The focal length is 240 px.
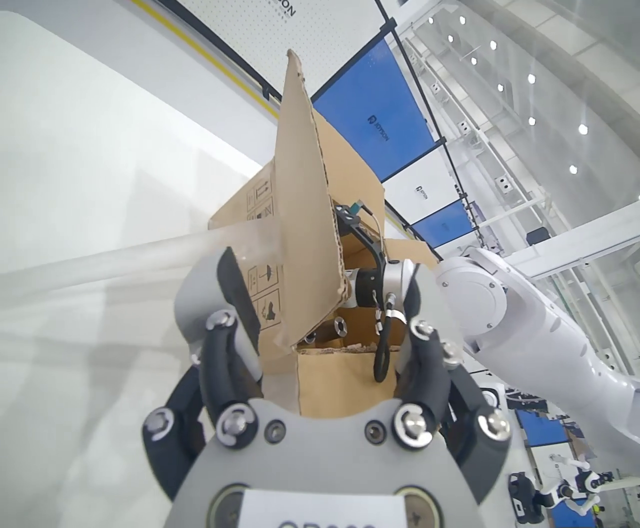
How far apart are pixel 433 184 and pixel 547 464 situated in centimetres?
506.7

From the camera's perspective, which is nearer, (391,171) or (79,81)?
(79,81)

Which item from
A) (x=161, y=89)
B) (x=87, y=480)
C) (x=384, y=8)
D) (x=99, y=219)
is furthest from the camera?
(x=384, y=8)

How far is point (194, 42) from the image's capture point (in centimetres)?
158.5

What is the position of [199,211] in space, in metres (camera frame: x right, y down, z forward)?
(-0.201, -0.083, 0.374)

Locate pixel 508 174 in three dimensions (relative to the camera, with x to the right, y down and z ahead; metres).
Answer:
(4.273, -2.107, 5.397)

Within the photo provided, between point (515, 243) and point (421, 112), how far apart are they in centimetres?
497.3

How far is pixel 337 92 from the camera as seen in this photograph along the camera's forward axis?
7.030 feet

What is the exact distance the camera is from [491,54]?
17.399 feet

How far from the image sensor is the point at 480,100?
18.522 feet

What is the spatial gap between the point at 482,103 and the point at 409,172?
4.666m

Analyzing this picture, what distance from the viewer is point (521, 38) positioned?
4723 mm

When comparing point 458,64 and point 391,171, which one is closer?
point 391,171

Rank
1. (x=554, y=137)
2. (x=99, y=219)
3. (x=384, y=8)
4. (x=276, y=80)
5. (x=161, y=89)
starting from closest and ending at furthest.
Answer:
(x=99, y=219) < (x=161, y=89) < (x=384, y=8) < (x=276, y=80) < (x=554, y=137)

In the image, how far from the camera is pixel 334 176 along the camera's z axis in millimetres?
392

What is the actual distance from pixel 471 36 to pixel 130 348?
862.4 cm

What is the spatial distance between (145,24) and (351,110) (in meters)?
1.685

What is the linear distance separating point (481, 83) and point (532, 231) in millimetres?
3837

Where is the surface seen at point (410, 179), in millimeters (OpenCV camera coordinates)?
(1147, -1156, 3231)

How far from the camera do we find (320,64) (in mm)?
1929

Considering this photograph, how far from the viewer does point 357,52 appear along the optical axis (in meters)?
1.884

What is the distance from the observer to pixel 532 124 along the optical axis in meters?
5.277

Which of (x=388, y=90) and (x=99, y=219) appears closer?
(x=99, y=219)
